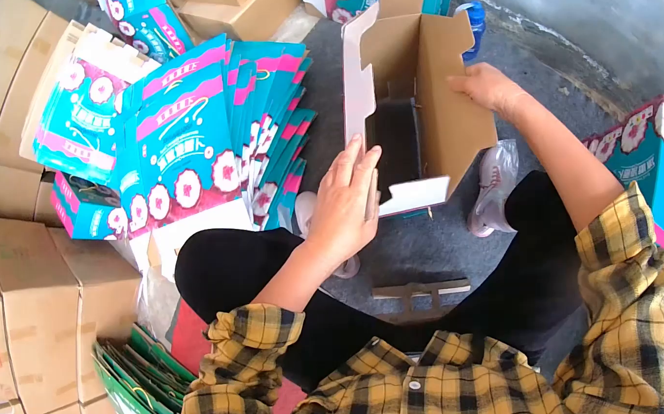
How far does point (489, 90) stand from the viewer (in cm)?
28.0

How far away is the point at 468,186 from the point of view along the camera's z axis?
0.710m

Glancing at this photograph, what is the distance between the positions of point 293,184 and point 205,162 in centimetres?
24.0

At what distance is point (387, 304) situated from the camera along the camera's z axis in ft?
2.389

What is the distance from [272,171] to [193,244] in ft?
1.313

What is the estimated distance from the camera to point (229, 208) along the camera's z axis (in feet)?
2.122

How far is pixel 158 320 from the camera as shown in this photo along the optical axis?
940 millimetres

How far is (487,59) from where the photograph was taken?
0.741m

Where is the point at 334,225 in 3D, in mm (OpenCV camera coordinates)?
(3, 21, 332)

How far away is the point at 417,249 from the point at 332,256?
439mm

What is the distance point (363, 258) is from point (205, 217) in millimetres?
406

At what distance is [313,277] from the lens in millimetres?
328

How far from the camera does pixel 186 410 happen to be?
236 mm

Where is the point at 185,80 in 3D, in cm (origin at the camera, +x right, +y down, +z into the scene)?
(-41.4, -34.6, 69.9)

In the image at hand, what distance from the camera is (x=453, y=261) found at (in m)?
0.700

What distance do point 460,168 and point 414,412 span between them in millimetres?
298

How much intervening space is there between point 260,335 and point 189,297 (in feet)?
0.443

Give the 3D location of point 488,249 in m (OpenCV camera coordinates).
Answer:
(0.403, 0.110, 0.695)
